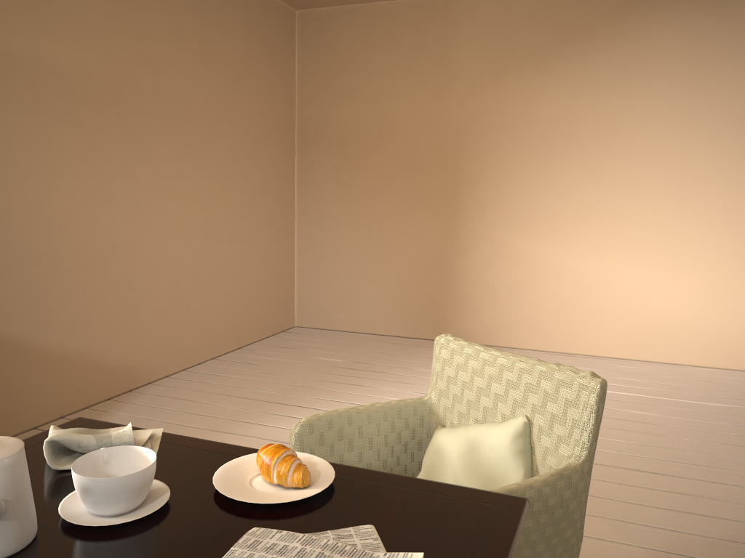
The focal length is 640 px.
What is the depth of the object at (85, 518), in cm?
95.6
